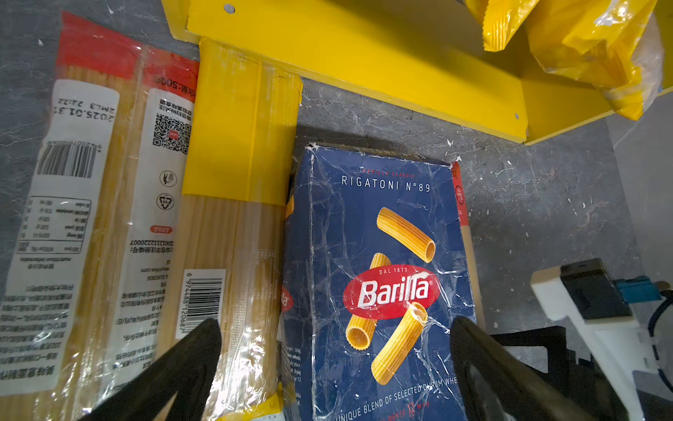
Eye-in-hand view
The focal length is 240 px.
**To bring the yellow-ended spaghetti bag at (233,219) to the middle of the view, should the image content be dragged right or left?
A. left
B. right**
B. right

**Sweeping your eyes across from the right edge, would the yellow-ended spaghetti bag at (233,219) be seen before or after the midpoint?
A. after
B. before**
A. after

